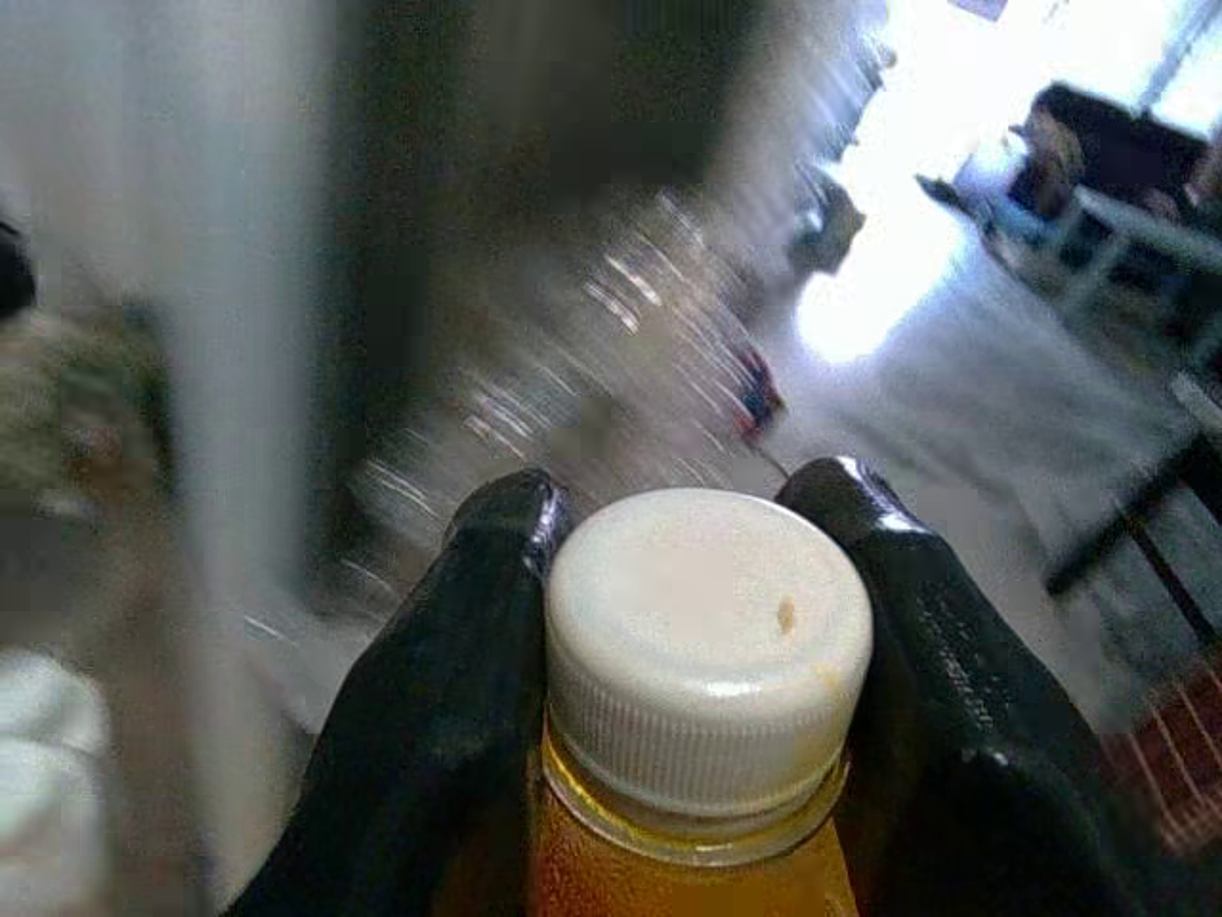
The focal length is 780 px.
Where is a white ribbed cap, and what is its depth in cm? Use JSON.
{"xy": [711, 631], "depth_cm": 6.4}
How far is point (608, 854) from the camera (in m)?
0.07
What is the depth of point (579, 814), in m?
0.07
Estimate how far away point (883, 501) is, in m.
0.08
